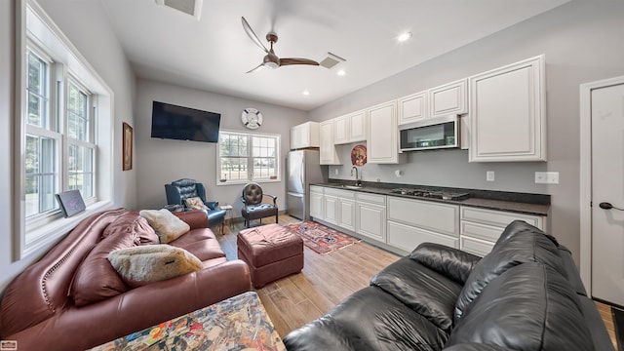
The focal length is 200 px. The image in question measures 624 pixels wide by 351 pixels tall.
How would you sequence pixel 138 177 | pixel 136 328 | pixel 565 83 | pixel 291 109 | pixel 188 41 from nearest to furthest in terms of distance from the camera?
pixel 136 328
pixel 565 83
pixel 188 41
pixel 138 177
pixel 291 109

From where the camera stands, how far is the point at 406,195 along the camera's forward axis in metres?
2.79

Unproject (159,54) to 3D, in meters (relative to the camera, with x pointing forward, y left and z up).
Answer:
(2.82, 2.17, 1.72)

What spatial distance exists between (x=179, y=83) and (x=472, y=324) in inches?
193

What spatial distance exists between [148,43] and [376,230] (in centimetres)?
411

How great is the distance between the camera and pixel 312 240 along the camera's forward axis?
11.1 ft

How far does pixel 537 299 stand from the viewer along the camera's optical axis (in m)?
0.61

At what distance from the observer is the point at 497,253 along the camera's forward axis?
1.09 meters

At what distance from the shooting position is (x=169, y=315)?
101cm

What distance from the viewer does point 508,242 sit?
1146mm

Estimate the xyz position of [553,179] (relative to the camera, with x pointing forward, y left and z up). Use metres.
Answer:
(2.05, -2.49, -0.05)

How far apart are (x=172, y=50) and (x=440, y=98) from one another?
145 inches

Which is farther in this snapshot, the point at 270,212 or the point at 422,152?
the point at 270,212

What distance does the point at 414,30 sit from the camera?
2381 millimetres

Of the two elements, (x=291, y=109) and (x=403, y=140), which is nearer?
(x=403, y=140)

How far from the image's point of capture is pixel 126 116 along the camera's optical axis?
2883mm

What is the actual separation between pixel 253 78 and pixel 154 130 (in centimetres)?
196

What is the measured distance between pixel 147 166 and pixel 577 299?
196 inches

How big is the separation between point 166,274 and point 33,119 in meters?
1.43

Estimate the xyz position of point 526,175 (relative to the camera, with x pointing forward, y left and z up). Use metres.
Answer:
(2.22, -2.40, 0.01)

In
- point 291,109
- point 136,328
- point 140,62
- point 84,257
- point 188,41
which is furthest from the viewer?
point 291,109

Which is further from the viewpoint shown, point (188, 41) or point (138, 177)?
point (138, 177)

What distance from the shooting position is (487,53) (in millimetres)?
2479
